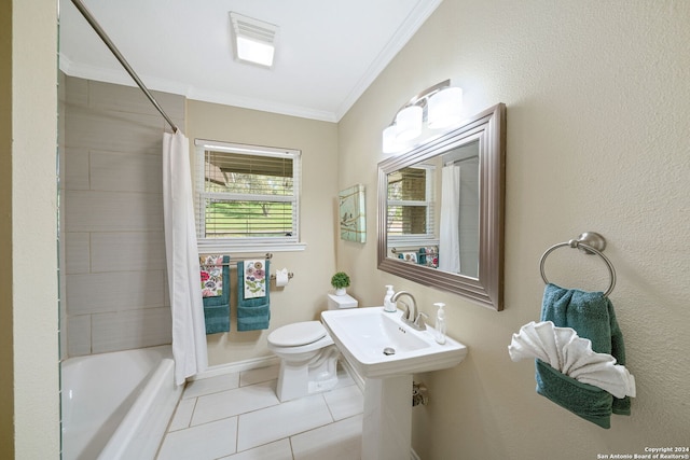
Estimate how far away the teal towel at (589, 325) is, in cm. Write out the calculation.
Edges: (583, 290), (583, 419)
Real size ~ 32.5 cm
Apparent size = 419 - 290 = 129 px
Focal length ~ 240 px
Depth = focal length * real size / apparent size = 240 * 32.5 / 129 = 60.5 cm
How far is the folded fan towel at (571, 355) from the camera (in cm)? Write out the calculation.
Edges: (511, 336), (635, 381)
Real size ~ 32.6 cm
Apparent size = sqrt((635 - 511)**2 + (381 - 336)**2) = 132 px
Depth = focal length * real size / apparent size = 240 * 32.6 / 132 = 59.3 cm
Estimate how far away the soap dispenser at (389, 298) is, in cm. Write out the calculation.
Edges: (390, 284), (390, 312)
Real size ~ 17.2 cm
Apparent size = 312 - 284 = 28 px
Depth = focal length * real size / apparent size = 240 * 17.2 / 28 = 147.4 cm
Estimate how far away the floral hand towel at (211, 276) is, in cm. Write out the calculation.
Edges: (211, 254), (211, 297)
Real size ~ 36.1 cm
Apparent size = 297 - 254 = 43 px
Depth = focal length * real size / apparent size = 240 * 36.1 / 43 = 201.5 cm
